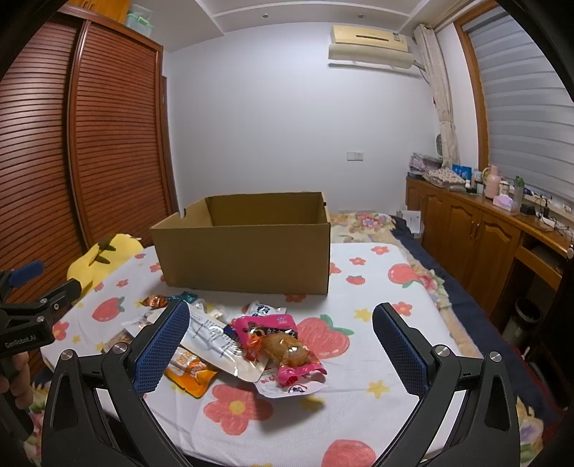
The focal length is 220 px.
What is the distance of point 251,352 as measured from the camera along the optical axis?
22.7 centimetres

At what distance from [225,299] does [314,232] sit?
7.14 inches

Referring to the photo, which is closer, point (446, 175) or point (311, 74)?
point (446, 175)

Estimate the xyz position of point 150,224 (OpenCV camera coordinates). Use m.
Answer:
(-0.754, -0.076, 1.112)

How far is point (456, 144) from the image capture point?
1.418 meters

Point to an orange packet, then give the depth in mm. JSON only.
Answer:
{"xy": [190, 370], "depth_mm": 201}

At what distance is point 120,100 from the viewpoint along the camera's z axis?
73.4cm

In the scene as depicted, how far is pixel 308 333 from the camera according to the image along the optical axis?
0.890 ft

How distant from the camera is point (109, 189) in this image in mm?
781

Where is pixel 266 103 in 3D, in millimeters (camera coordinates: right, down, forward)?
(-141, -1309, 1874)

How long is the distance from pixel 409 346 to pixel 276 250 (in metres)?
0.261

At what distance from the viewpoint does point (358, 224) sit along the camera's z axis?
136.6cm

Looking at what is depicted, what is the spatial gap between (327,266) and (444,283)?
71.7 centimetres

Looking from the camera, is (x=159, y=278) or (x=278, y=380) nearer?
(x=278, y=380)

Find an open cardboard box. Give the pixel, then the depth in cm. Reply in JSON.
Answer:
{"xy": [248, 255], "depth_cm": 33.0}

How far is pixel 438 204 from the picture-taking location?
1.447 m

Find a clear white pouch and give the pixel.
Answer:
[215,341]

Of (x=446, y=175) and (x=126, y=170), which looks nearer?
(x=126, y=170)

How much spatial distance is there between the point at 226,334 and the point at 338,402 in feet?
0.516

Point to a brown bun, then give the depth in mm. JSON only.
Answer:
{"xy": [283, 348], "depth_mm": 206}

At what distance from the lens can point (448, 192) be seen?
128.1cm
